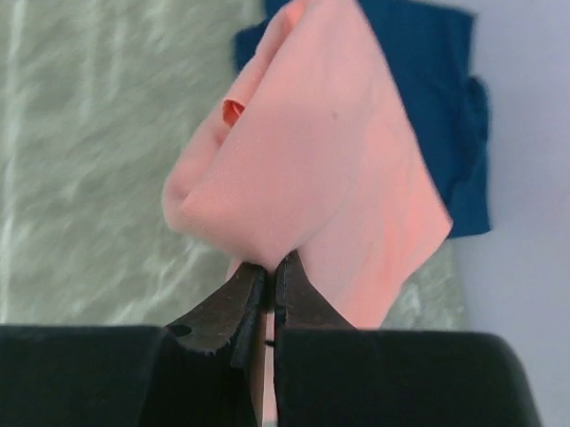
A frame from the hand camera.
* **est. distance the spot at pixel [562, 305] to the spot at pixel [60, 350] (metres):** 0.437
* **the spot at pixel [523, 96] depth from viewpoint (metres):** 0.356
* **the spot at pixel [337, 171] distance from viewpoint (metres):** 0.152
* **the spot at pixel [138, 231] z distance from camera (metres):** 0.297
* **the spot at pixel [512, 1]/the spot at pixel [24, 158] closer to camera:** spot at pixel [24, 158]
* **the spot at pixel [60, 350] depth (metres):** 0.033
* **depth to the spot at pixel [562, 305] (metres):** 0.370
* **3D dist the spot at pixel [523, 96] to the spot at pixel [24, 158] (metres):** 0.395
